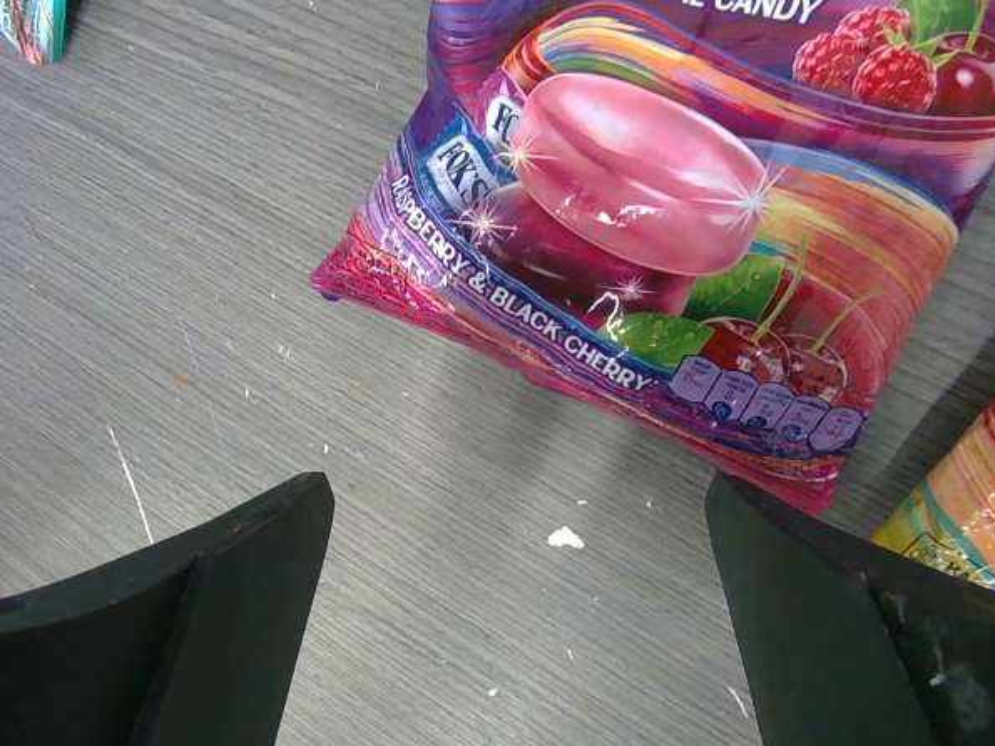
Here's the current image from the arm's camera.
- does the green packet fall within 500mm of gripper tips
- Yes
